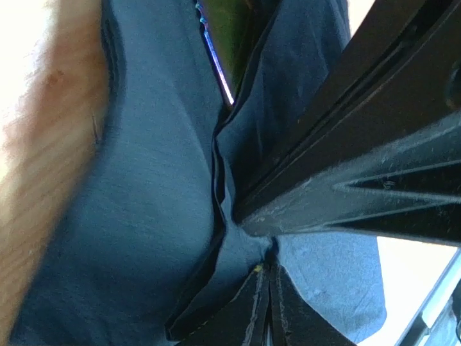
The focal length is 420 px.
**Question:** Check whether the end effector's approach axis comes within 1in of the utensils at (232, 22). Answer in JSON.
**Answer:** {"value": false}

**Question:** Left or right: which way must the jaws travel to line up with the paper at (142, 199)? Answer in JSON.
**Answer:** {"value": "left"}

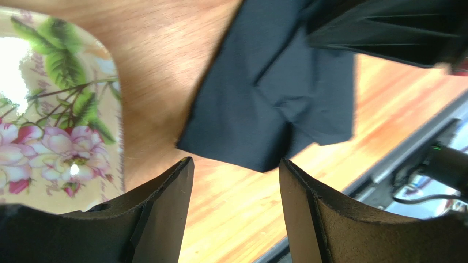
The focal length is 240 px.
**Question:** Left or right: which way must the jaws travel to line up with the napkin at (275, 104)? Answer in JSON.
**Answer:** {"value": "right"}

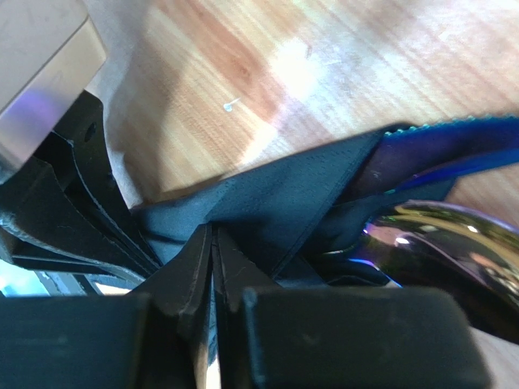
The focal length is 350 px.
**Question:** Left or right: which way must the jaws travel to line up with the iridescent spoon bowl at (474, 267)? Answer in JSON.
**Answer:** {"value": "right"}

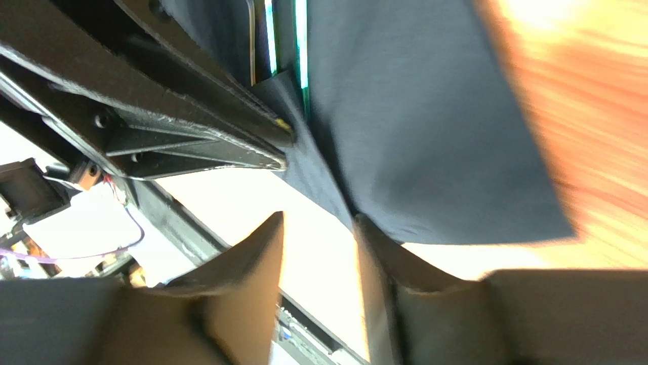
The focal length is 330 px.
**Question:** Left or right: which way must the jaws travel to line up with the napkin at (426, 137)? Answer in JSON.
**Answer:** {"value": "right"}

